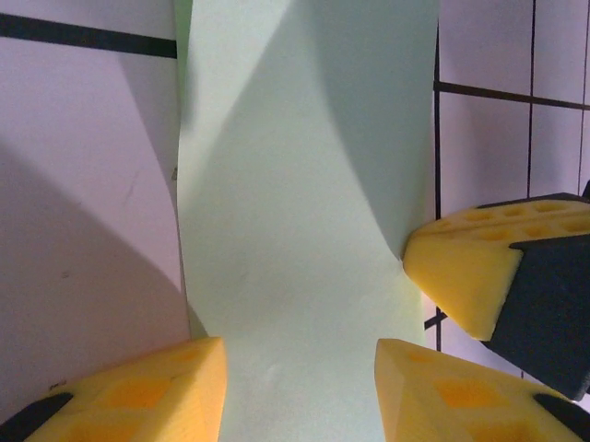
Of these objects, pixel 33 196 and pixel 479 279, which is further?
pixel 479 279

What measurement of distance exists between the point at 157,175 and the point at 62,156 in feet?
0.06

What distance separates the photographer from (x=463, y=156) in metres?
0.17

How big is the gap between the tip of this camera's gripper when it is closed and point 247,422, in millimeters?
28

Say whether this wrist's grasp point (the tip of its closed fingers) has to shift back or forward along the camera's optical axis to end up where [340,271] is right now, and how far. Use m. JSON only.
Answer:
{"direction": "forward", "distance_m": 0.028}

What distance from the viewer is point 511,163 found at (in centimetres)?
19.8

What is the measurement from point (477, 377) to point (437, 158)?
10.2 centimetres

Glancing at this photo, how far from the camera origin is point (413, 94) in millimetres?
138

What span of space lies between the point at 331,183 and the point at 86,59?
2.82 inches

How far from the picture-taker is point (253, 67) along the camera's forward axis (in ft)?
0.31

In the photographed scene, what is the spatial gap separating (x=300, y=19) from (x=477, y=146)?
0.367ft

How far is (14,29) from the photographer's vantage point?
6.5 cm

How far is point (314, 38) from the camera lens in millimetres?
107

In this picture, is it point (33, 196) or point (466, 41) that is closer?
point (33, 196)

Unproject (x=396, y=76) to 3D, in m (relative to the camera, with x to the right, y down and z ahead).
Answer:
(0.037, -0.053, 0.131)

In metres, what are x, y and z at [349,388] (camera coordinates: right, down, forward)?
(0.020, 0.059, 0.129)

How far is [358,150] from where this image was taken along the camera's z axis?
122 mm

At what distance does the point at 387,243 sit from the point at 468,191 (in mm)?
63

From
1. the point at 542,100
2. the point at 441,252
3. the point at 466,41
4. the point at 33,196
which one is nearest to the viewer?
the point at 33,196

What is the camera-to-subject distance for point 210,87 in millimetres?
88

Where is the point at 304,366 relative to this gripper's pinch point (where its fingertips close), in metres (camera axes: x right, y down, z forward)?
(0.002, 0.011, 0.021)

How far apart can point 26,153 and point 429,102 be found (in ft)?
0.44

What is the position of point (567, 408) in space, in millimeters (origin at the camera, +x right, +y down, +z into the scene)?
(46, 31, 60)

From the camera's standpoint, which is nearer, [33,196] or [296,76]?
[33,196]

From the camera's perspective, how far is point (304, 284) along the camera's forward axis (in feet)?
0.37

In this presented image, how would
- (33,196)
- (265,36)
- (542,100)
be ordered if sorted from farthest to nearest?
(542,100) → (265,36) → (33,196)

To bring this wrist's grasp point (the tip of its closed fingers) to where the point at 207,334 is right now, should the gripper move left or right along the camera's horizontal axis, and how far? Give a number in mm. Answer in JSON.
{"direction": "left", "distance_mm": 23}
